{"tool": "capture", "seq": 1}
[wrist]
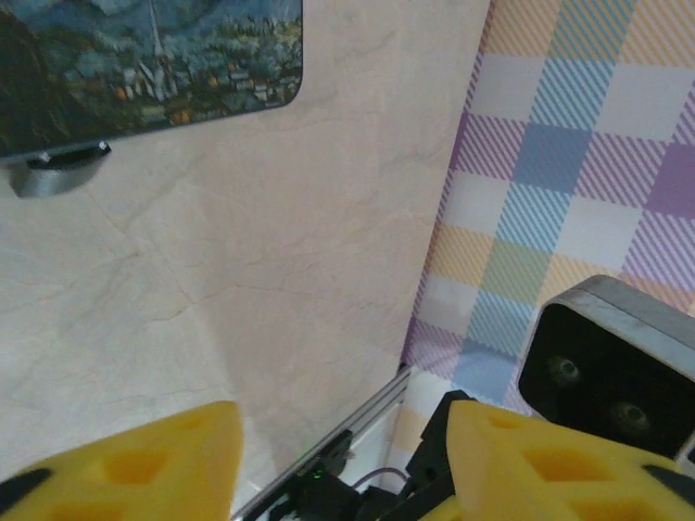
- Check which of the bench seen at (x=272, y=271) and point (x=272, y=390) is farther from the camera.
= point (x=272, y=390)
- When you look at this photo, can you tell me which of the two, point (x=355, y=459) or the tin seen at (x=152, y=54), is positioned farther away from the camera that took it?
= point (x=355, y=459)
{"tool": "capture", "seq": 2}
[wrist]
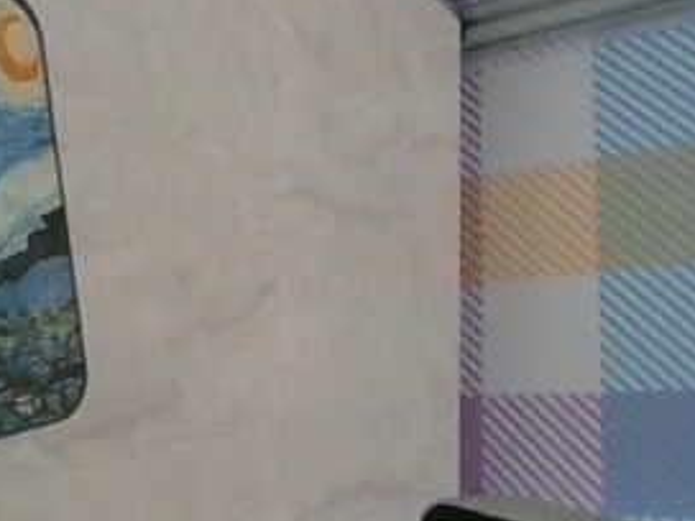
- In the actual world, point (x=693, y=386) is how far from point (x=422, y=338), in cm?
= 19.4
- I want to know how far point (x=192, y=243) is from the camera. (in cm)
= 47.3
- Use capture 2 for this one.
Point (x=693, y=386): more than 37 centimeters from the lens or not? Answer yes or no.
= Yes
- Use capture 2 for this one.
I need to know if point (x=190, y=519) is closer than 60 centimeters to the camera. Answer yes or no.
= Yes
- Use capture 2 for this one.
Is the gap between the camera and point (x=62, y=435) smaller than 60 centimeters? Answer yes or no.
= Yes
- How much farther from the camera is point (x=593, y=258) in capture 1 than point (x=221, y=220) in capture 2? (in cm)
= 10.4
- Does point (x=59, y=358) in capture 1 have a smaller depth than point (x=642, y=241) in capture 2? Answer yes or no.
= Yes
